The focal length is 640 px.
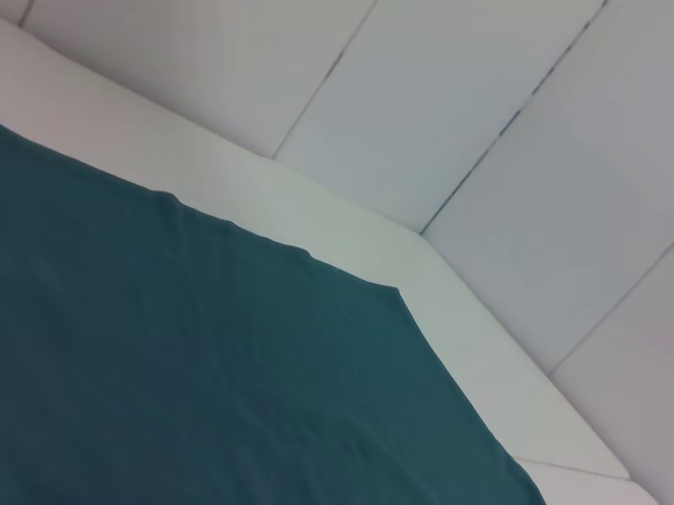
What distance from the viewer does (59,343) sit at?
0.385m

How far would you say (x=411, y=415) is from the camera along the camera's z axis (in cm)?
59.8

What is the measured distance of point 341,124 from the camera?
105.1cm

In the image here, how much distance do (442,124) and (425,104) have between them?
2.41 inches

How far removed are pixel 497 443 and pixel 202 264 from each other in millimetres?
349

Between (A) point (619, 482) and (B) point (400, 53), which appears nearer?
(A) point (619, 482)

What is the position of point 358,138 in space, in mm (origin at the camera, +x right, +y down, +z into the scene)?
(48, -201, 1082)

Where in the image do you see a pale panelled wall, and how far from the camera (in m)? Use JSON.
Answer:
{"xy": [474, 95], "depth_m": 1.134}

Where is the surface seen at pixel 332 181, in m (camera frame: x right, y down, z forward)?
(0.004, -0.132, 1.111)

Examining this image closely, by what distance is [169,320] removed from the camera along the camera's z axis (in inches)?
18.77

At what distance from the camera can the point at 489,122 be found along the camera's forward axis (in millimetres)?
1190

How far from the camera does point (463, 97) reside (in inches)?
44.38

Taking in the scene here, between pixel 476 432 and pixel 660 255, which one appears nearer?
pixel 476 432

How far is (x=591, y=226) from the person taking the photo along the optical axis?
1038 millimetres

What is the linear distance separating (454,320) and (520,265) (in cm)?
23.4

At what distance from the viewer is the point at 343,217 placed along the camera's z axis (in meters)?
1.025

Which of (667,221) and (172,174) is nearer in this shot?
(172,174)

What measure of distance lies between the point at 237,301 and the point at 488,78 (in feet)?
2.463
